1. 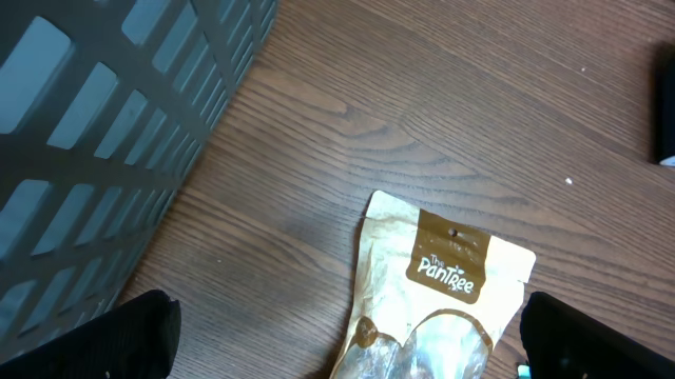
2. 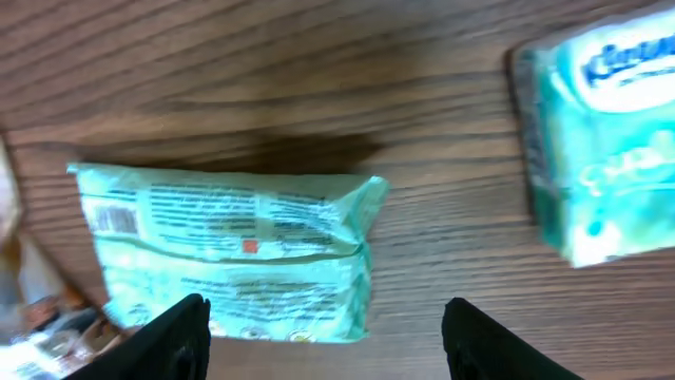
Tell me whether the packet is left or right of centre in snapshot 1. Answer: right
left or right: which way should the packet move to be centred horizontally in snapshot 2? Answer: right
